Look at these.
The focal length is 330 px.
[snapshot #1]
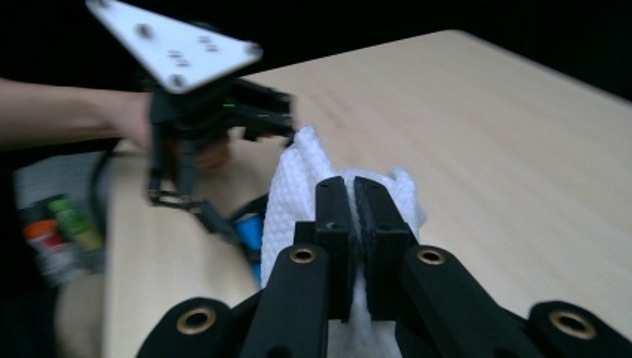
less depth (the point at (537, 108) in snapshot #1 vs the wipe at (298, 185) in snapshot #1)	the wipe at (298, 185) in snapshot #1
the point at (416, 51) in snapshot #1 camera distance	54.3 cm
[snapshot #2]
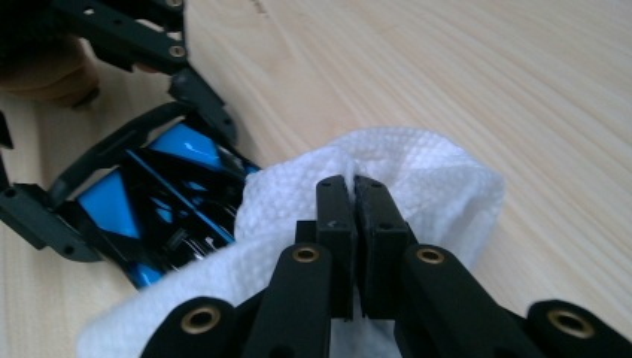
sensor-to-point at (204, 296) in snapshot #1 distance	24.2 cm
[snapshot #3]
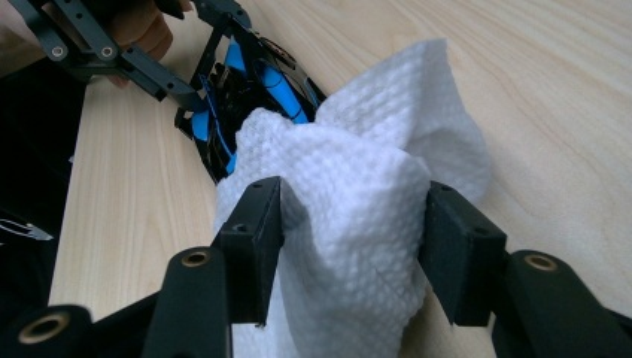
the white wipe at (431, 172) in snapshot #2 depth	10.0 cm
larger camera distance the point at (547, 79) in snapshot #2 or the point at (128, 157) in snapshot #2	the point at (547, 79) in snapshot #2
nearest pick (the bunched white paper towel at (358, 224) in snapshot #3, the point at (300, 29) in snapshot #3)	the bunched white paper towel at (358, 224) in snapshot #3
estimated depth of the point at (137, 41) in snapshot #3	21.4 cm
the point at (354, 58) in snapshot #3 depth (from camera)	19.7 cm
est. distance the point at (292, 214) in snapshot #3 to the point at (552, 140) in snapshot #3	10.8 cm
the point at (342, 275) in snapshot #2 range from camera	7.2 cm
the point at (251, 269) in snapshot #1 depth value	25.5 cm
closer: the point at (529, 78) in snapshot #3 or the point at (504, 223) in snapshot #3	the point at (504, 223) in snapshot #3
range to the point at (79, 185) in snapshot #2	12.8 cm
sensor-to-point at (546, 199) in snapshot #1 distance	29.3 cm
